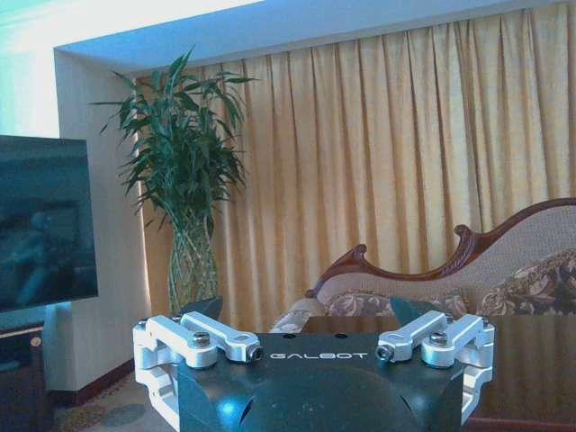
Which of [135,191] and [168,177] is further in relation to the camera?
[135,191]

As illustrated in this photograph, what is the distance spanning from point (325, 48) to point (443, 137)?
3.557ft

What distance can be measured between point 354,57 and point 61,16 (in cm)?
193.6

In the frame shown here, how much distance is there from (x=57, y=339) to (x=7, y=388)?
1.616 feet

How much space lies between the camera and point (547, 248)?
5.810ft

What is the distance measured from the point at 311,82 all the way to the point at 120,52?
1.340 meters

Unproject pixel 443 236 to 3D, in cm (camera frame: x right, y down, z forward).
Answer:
(105.9, 11.2, 243.9)

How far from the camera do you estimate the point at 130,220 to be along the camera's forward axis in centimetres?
278.8

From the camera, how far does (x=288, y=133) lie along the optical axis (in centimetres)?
270.2

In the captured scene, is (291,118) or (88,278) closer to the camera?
(88,278)

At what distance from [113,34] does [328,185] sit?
168.9 centimetres

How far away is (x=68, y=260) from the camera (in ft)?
6.681

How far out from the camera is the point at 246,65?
2.771 meters

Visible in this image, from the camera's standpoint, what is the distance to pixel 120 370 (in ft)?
8.348

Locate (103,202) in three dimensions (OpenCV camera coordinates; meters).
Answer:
(-1.342, -0.124, 2.545)

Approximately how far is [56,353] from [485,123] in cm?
320.9

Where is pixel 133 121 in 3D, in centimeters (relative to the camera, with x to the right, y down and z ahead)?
(-91.9, -57.8, 207.5)

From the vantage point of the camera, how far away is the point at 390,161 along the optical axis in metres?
2.529

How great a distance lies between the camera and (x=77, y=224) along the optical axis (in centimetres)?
207.3

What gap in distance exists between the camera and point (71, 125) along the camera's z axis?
7.589 feet

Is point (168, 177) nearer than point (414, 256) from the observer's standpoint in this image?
Yes
